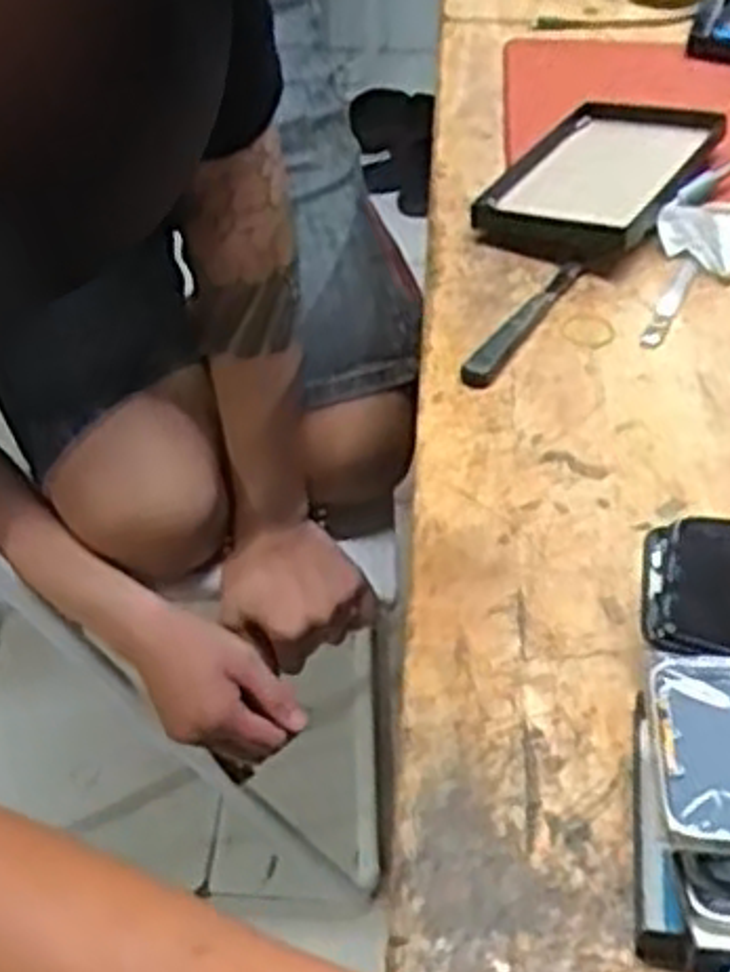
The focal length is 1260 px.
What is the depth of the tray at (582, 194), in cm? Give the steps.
Endpoints: (472, 225), (725, 119)
Real span ~ 17.0 cm
Span in pixels = sqrt((725 - 472)**2 + (225 - 119)**2) = 274 px
Depth = focal length * real span / span in pixels = 1260 * 17.0 / 274 = 78.2 cm
